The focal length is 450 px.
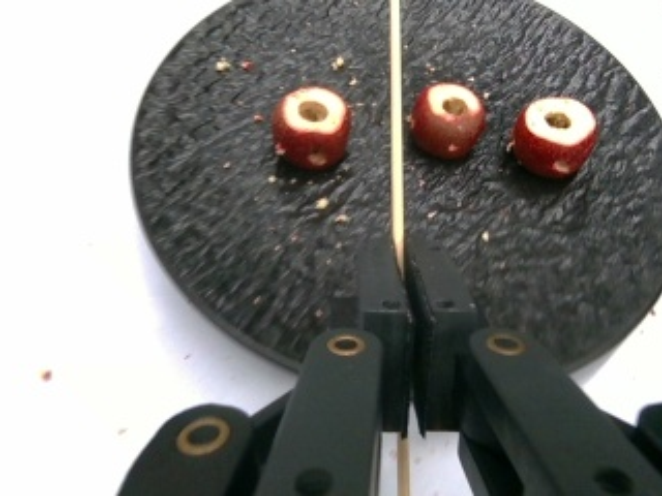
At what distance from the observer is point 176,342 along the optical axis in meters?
0.15

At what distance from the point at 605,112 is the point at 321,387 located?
0.19 metres

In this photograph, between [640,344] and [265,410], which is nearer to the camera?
[265,410]

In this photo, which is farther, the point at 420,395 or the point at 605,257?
the point at 605,257

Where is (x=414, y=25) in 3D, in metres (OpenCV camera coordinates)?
(0.041, -0.108, 0.215)

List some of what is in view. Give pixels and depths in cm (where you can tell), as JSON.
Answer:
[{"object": "plate", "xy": [224, 238], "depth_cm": 15.2}, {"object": "skewer", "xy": [394, 125]}]

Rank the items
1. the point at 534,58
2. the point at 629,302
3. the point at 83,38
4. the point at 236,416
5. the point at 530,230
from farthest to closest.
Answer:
the point at 83,38 → the point at 534,58 → the point at 530,230 → the point at 629,302 → the point at 236,416

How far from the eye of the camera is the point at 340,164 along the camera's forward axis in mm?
179

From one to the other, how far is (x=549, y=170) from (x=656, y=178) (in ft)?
0.14

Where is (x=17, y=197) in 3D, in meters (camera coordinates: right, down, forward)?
(-0.122, -0.020, 0.180)

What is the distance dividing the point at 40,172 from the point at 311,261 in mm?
120

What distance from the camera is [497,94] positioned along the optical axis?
19.8cm

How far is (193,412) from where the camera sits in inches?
2.45

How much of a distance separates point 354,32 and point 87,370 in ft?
0.59

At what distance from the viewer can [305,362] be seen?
0.221 feet

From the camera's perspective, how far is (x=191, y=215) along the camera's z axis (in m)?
0.15

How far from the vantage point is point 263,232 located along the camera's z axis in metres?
0.16

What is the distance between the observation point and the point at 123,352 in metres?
0.15
